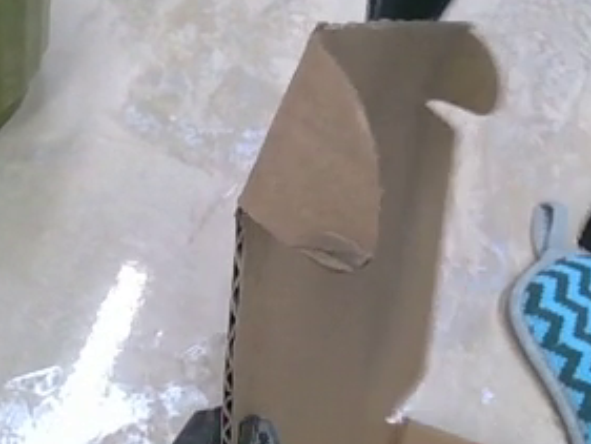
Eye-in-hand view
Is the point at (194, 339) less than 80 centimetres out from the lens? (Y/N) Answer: Y.
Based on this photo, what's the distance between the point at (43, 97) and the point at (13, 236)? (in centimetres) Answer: 8.2
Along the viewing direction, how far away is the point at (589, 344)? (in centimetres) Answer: 41.3
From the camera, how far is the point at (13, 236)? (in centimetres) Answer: 38.5
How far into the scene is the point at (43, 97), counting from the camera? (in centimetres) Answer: 42.7
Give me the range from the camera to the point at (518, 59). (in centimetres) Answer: 52.8
